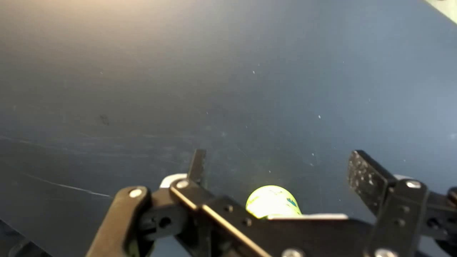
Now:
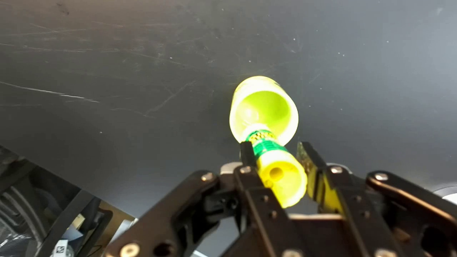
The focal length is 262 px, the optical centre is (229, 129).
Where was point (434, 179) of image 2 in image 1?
out of view
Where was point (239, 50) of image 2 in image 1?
[259, 162]
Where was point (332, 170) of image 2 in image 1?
on the gripper
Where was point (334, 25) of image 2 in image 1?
[350, 144]
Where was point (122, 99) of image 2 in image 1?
hidden
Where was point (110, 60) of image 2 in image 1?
[139, 164]
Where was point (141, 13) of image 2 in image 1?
[172, 126]
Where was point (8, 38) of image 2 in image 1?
[51, 142]
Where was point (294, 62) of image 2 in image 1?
[312, 174]
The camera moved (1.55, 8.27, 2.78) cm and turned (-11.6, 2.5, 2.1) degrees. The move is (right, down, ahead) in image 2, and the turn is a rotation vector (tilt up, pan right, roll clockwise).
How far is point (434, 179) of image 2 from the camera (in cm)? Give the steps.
Same point in image 1: out of view, so can't triangulate
Depth ≈ 45.9 cm
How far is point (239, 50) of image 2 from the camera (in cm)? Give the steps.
Same point in image 1: (259, 162)
Lens distortion: small
With the camera's turn undone = (259, 162) rotated by (11.6, -2.5, -2.1) degrees = (248, 108)
Disparity in y = 108 - 50 = 58 px
Pixels from centre = 108 - 129 = -21 px
Depth = (focal length · move down - pixels from centre · move ahead) / disparity = (262 · 8.27 - (-21) · 2.78) / 58 = (2166.74 - (-58.38)) / 58 = 2225.12 / 58 = 38.4 cm
